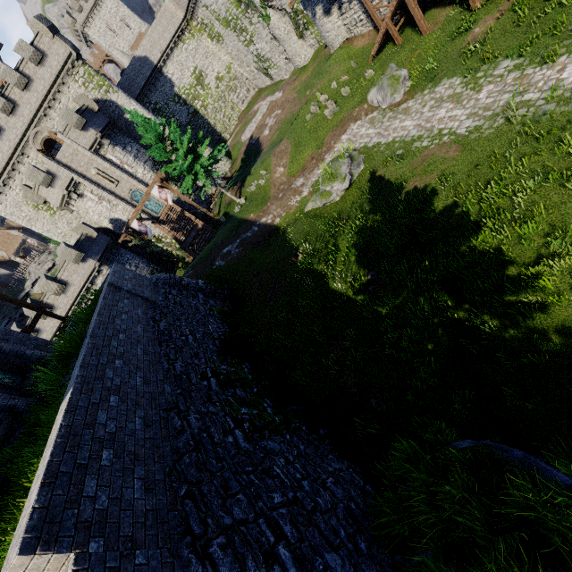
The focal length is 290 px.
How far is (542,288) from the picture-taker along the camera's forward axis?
24.1 ft

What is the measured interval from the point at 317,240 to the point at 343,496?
10.8 metres

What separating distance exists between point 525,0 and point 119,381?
69.8 ft

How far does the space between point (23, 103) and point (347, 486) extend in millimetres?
44744

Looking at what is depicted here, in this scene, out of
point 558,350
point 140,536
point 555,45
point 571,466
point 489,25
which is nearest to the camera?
point 140,536

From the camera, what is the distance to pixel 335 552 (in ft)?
17.1

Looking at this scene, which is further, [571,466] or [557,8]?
[557,8]

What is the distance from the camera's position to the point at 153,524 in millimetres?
4402

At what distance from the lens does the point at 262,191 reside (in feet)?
83.0

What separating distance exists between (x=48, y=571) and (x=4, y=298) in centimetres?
2096

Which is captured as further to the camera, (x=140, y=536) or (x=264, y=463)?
(x=264, y=463)

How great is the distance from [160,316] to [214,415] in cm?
552

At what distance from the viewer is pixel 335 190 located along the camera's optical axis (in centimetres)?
1614

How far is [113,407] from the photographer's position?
6.06 metres

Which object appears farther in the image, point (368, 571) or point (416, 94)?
point (416, 94)

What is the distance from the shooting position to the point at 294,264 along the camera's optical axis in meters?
14.4

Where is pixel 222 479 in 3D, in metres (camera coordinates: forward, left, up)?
(5.75, 1.28, -3.89)

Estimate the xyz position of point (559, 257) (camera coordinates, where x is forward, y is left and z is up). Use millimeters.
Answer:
(7383, -7071, 727)

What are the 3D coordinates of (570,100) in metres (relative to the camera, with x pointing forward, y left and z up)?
(9.00, -8.96, 5.84)

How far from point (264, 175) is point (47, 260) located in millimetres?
60502

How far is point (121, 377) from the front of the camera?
23.2ft

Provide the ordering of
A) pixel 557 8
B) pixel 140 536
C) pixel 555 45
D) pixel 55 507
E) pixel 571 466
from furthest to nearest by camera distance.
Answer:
pixel 557 8 > pixel 555 45 > pixel 571 466 > pixel 140 536 > pixel 55 507

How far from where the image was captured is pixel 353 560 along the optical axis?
5223mm
